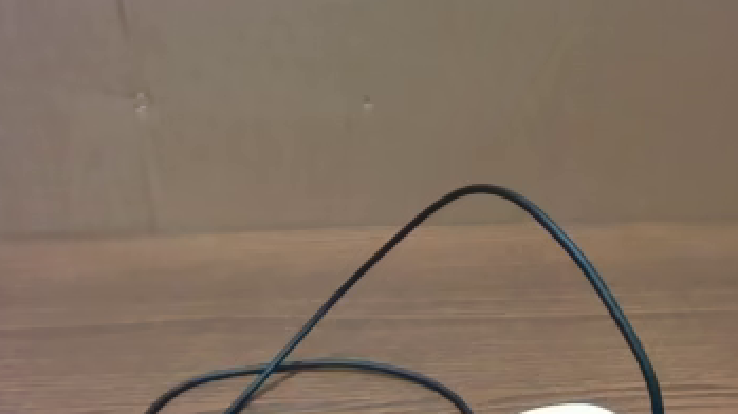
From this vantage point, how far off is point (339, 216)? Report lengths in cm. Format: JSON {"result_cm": 64}
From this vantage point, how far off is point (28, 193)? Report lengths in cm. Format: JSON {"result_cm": 63}
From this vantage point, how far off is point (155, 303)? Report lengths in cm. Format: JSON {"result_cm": 52}
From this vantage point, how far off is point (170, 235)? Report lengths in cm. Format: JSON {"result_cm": 64}
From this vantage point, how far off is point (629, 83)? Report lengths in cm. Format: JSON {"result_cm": 60}
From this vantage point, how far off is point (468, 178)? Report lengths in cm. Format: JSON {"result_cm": 63}
